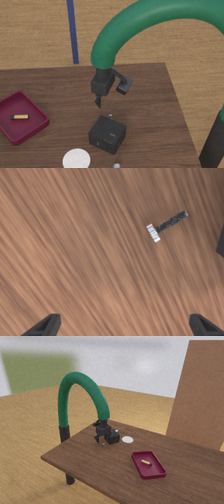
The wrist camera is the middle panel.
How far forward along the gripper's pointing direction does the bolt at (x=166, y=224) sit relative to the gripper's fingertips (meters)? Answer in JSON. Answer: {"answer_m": 0.052}
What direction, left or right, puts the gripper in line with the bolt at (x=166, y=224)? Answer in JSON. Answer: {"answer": "right"}
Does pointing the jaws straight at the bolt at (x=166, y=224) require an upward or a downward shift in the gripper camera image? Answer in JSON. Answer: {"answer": "up"}
